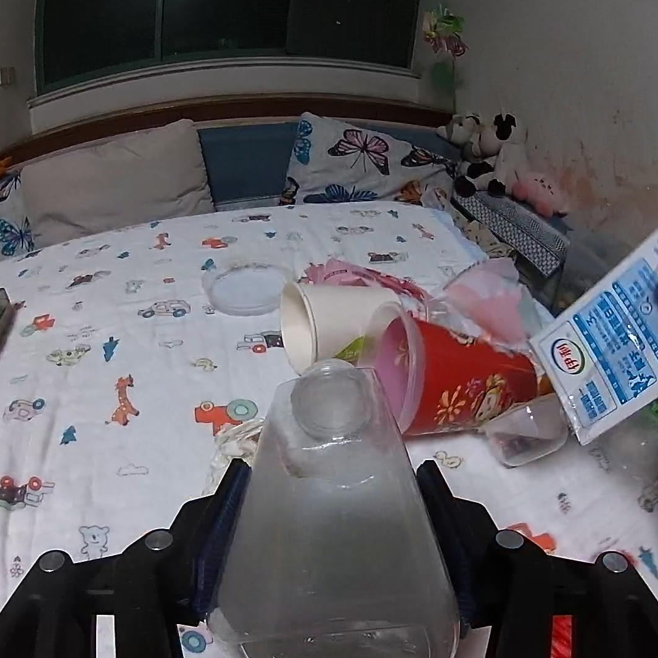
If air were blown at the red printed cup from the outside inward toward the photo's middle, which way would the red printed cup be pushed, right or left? left
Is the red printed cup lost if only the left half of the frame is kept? yes
